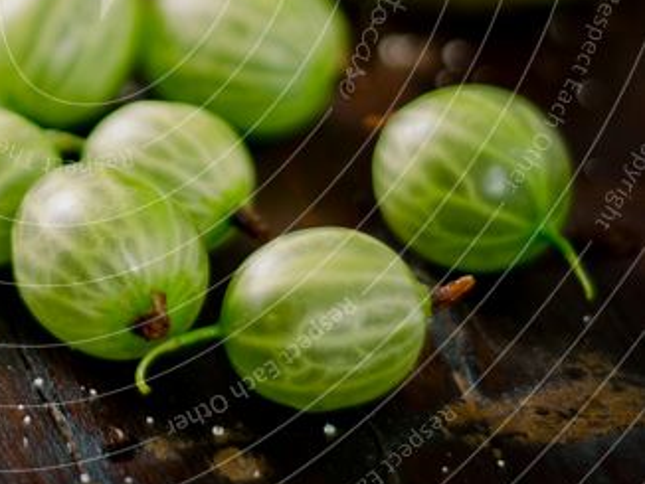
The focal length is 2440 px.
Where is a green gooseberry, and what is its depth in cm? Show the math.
Position in the image: (319, 322)
Edges: (141, 362), (461, 291)
Apparent size = √((461 − 141)² + (362 − 291)²) = 328 px
Physical size ≈ 3.0 cm
Distance = focal length × physical size ÷ apparent size = 2440 × 3.0 ÷ 328 = 22.3 cm
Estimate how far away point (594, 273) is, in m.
0.241
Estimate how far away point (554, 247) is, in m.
0.242
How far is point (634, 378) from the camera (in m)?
0.232
